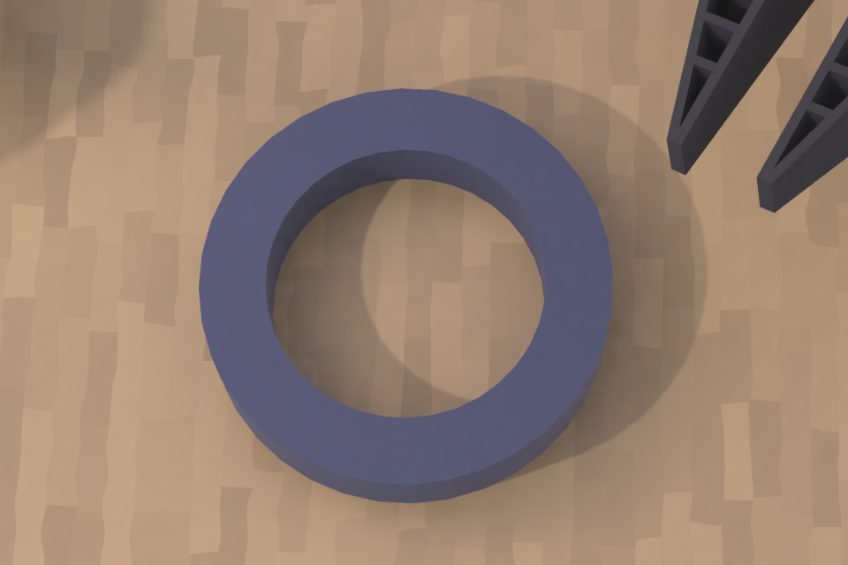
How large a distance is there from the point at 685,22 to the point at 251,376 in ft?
0.546

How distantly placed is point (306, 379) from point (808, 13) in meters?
0.184

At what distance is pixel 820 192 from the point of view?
2.290ft

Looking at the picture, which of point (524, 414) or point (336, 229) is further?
point (336, 229)

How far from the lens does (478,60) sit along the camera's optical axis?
71.3cm

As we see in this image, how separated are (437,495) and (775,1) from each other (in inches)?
6.74

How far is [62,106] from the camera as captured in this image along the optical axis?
713 mm

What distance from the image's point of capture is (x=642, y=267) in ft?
2.273

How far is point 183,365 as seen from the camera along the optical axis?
0.689m

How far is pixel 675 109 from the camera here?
570 mm

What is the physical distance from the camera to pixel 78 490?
26.73 inches

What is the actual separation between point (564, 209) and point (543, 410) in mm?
57

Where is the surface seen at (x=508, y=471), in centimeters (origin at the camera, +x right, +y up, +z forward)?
(2.3, -5.1, 67.1)

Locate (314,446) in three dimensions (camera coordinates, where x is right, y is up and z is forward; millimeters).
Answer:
(-29, -44, 656)

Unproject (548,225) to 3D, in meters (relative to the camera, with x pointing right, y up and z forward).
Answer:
(0.034, 0.016, 0.672)

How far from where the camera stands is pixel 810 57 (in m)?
0.710

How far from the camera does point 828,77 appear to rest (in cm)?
56.5

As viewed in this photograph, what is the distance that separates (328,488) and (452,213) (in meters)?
0.087

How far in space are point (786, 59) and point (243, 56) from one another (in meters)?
0.157
